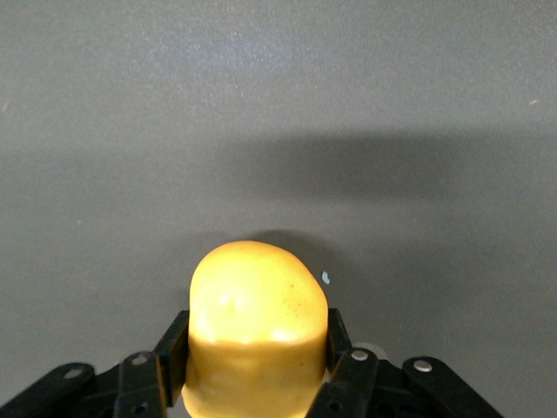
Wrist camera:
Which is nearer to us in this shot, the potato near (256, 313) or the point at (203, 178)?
the potato near (256, 313)
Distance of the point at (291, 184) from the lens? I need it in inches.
6.2 inches
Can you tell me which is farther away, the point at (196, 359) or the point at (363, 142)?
the point at (363, 142)
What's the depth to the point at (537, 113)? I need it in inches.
5.6 inches
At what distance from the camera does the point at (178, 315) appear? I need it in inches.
5.9 inches
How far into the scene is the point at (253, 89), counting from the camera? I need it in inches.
5.8 inches
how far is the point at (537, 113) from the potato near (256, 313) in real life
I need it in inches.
5.6 inches
